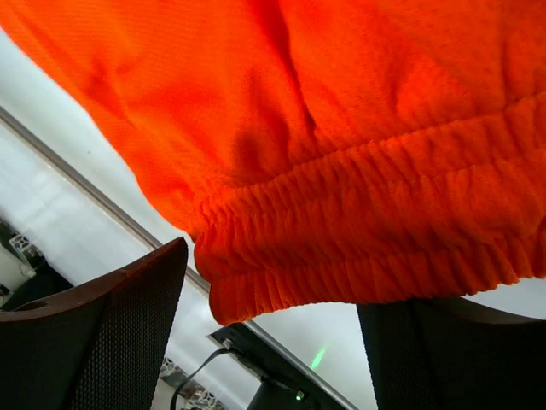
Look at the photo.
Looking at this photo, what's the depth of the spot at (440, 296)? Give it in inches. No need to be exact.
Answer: Roughly 3 inches.
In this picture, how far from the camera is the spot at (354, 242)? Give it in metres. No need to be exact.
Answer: Roughly 0.09 metres.
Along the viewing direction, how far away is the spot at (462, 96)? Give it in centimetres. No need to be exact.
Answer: Roughly 7 centimetres.
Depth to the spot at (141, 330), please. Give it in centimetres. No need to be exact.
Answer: Roughly 10 centimetres.
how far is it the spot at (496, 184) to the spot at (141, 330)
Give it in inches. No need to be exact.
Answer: Roughly 4 inches.
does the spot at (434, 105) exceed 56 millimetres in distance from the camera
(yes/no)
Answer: Yes.
